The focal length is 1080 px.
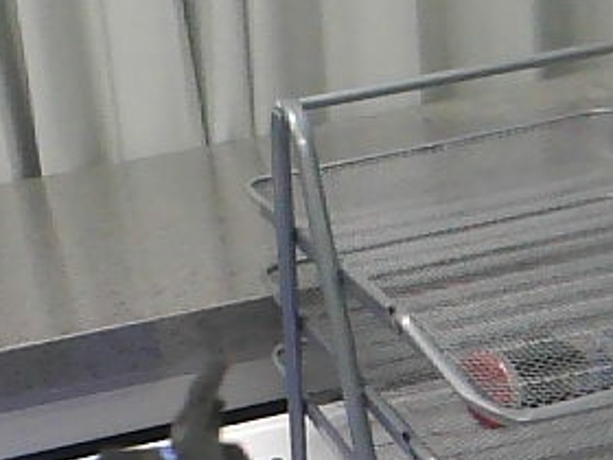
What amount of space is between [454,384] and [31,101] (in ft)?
2.894

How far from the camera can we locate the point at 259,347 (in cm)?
75.5

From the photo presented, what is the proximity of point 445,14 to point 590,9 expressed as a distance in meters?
0.176

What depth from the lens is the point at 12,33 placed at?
1.185 meters

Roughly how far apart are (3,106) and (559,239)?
29.10 inches

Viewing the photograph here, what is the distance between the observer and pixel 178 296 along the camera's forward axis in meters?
0.766

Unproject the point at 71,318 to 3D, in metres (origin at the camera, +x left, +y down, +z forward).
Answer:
(0.165, 0.062, 0.745)

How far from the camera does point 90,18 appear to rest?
47.64 inches

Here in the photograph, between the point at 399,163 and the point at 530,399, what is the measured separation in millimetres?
303

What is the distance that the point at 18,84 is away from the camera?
119.7cm

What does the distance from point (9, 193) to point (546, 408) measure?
2.767 ft

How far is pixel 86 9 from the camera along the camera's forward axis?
1.209 meters

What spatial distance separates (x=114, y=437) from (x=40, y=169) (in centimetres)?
54.8

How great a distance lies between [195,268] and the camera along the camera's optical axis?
828mm

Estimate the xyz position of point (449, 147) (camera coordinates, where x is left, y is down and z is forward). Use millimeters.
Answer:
(-91, -53, 718)

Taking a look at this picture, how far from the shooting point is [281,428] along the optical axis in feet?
2.438

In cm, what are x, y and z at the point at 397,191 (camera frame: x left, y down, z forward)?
(-5.7, -2.4, 70.8)

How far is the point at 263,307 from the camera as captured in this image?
747 mm
